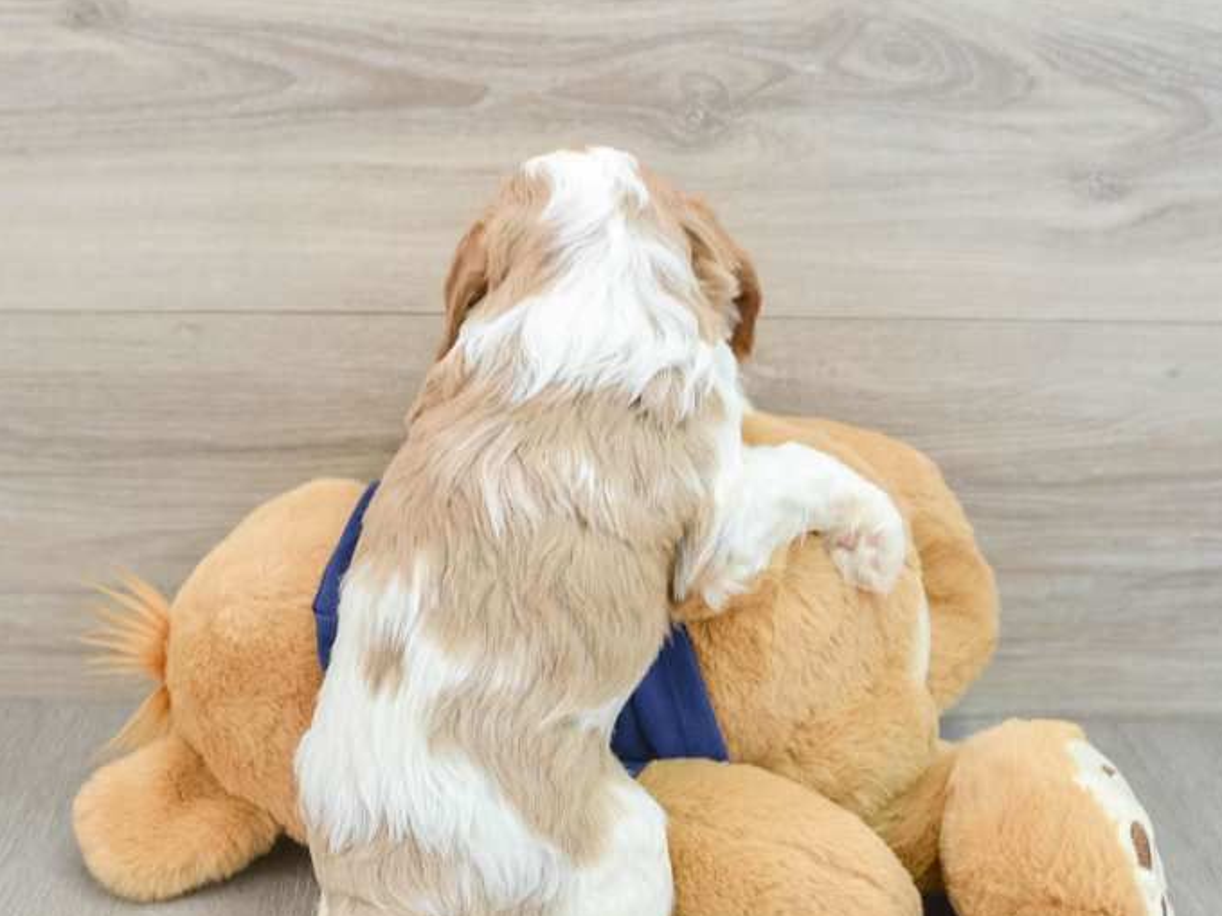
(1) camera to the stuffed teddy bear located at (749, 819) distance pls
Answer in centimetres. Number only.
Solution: 59.2
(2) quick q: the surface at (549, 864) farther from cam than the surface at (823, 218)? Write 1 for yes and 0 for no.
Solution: 0
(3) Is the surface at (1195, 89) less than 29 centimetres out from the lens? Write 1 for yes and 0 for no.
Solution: 0
